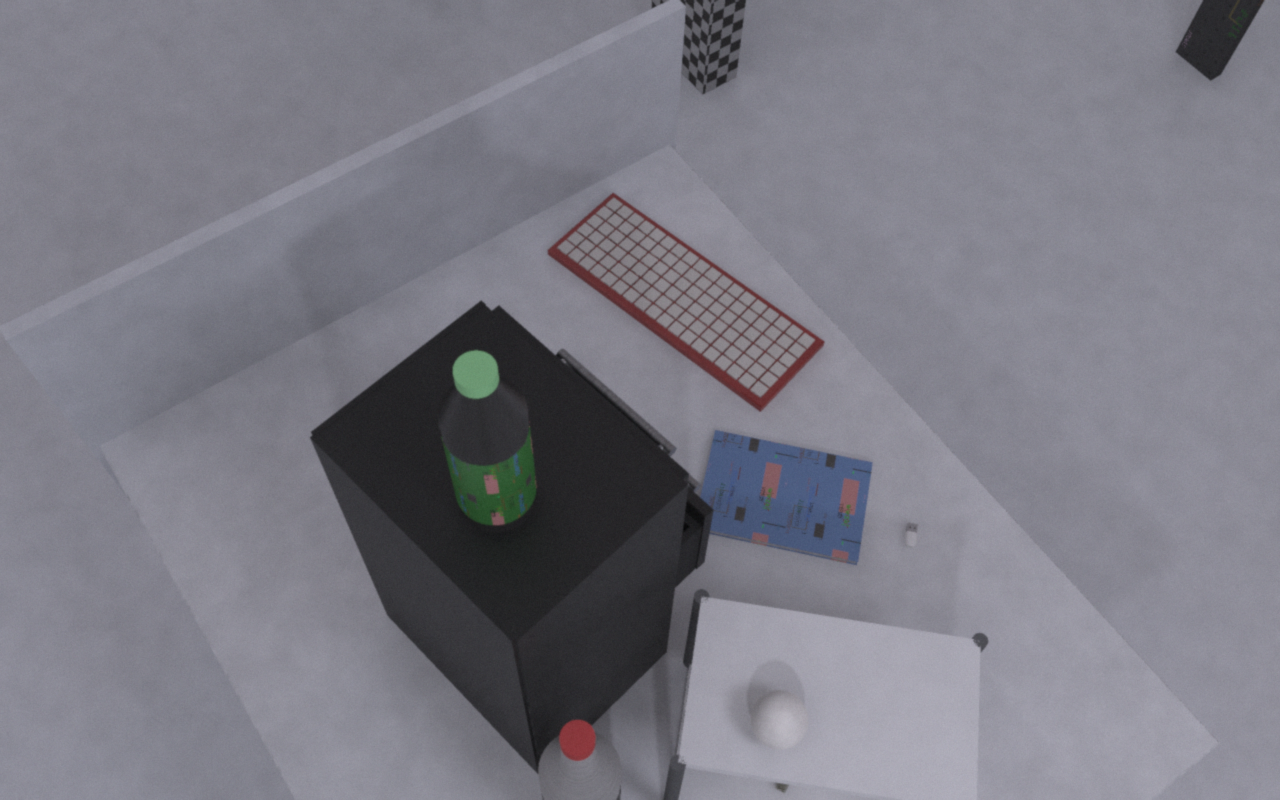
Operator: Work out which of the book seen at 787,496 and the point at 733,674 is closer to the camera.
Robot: The point at 733,674
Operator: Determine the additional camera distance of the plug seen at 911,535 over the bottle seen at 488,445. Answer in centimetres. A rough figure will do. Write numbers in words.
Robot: Fifty-eight centimetres
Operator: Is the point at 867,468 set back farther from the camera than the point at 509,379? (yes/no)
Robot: Yes
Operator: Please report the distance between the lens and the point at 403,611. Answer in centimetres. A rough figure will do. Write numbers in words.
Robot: One hundred twenty-nine centimetres
